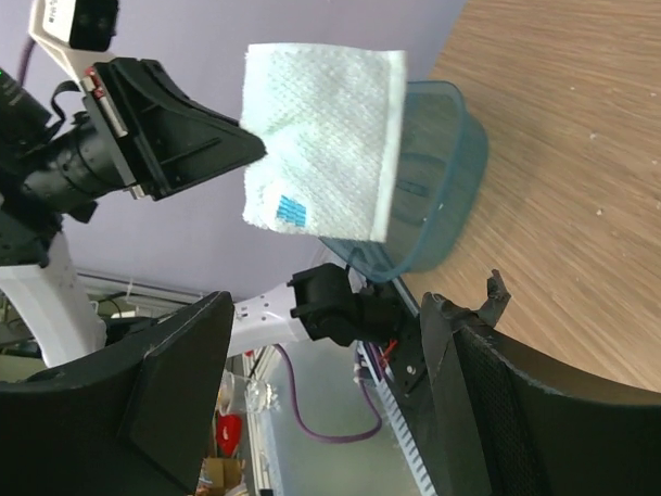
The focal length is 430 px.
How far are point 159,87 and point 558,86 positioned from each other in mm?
383

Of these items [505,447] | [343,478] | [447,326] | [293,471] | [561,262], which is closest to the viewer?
[505,447]

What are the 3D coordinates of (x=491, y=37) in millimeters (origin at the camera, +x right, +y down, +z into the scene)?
(208, -273, 545)

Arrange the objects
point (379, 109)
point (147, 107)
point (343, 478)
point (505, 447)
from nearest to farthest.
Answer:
point (505, 447)
point (379, 109)
point (147, 107)
point (343, 478)

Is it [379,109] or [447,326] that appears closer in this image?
[447,326]

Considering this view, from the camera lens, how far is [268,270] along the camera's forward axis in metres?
0.875

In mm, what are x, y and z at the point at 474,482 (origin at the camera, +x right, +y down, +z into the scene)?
(33, 54, 96)

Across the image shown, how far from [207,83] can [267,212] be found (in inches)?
17.23

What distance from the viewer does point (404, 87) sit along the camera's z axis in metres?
0.280

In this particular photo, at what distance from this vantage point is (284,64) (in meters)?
0.272

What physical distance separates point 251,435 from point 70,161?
805mm

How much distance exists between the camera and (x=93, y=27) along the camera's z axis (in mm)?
305

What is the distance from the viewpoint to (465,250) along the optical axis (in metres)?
0.501

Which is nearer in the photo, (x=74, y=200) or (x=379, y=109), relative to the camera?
(x=379, y=109)

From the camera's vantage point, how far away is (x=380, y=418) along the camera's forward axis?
56.6 centimetres

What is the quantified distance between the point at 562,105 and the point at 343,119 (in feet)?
0.890

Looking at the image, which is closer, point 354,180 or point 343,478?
point 354,180

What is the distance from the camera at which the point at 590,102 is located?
0.394 m

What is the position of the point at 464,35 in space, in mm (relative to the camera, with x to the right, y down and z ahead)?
(190, -303, 600)

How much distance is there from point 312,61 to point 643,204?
0.279 m

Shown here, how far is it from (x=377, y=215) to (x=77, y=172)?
0.231 m

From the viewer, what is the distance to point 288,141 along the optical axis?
0.290 m

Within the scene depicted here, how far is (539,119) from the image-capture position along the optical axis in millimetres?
443
